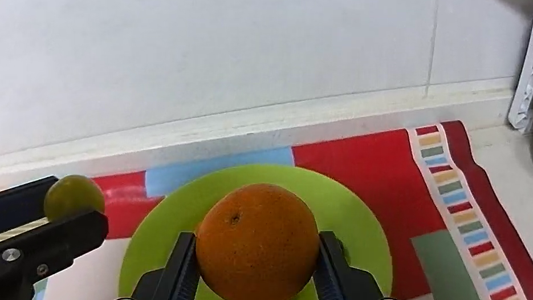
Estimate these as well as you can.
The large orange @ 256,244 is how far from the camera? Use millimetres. ~99 mm.
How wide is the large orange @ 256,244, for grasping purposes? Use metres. ~0.039 m.
